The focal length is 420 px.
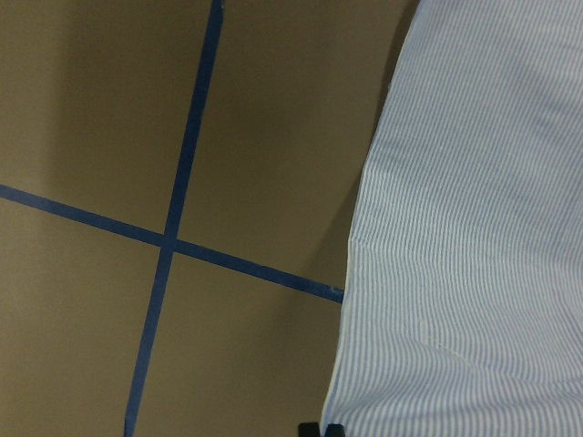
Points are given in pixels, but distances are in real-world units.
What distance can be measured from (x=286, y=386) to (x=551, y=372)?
17.7cm

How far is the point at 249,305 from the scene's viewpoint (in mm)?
306

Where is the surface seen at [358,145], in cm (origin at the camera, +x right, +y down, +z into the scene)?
(4.3, -5.0, 27.7)

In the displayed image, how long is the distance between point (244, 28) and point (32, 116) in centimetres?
16.6

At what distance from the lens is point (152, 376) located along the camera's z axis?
12.90 inches

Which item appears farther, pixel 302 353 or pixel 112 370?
pixel 112 370

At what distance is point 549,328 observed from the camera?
28.1cm

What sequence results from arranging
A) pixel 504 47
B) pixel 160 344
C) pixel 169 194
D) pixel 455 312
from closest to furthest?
1. pixel 504 47
2. pixel 455 312
3. pixel 169 194
4. pixel 160 344

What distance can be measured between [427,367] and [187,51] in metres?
0.247

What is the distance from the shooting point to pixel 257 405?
32.1cm

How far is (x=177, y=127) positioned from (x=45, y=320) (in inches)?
7.37

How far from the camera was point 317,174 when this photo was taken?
0.284 m

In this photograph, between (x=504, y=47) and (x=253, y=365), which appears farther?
(x=253, y=365)

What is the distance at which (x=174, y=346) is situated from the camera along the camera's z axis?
0.321m

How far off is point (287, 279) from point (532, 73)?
0.664ft

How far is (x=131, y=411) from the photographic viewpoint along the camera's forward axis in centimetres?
33.6

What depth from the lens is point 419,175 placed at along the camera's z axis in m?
0.273

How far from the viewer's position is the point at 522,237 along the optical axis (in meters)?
0.276

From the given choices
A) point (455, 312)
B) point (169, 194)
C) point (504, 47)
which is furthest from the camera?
point (169, 194)

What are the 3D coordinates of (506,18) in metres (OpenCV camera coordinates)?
(0.127, -0.119, 0.249)

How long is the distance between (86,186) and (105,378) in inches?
5.97

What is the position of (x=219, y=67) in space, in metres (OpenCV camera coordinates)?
(-0.047, -0.101, 0.278)
